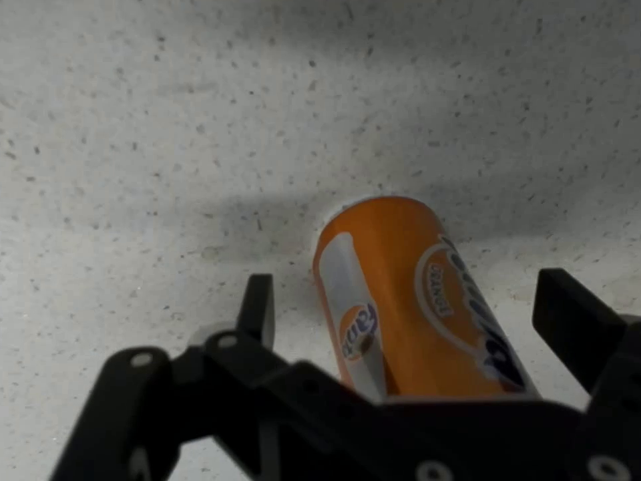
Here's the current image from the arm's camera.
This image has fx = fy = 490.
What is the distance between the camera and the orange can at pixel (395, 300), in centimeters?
Roughly 15.7 centimeters.
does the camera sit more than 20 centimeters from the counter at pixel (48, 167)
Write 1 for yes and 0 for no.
0
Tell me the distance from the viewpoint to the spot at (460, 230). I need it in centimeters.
It's about 21.8 centimeters away.
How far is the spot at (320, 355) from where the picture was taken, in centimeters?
Maybe 26.6 centimeters.
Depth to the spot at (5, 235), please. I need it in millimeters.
175 millimeters, roughly.
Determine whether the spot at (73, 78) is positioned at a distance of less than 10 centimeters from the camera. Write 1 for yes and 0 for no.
0
